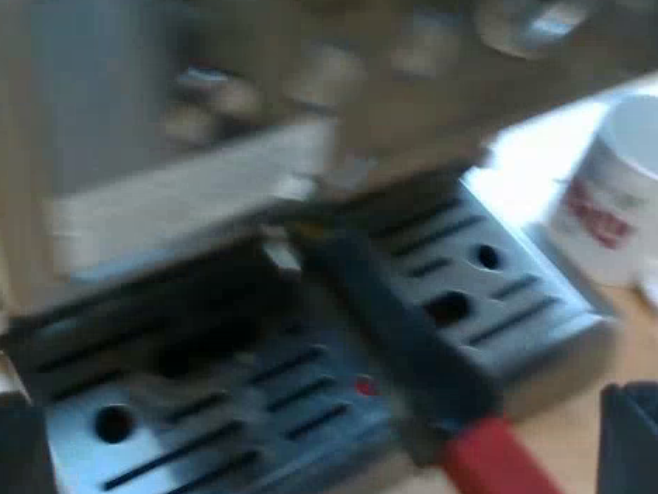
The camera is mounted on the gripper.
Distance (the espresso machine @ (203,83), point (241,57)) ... 0.9 cm
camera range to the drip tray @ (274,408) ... 38.1 cm
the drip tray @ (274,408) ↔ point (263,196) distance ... 19.2 cm
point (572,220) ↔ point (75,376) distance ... 31.2 cm
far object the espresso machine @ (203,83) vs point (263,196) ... Point (263,196)
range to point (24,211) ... 17.1 cm
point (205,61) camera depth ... 16.7 cm
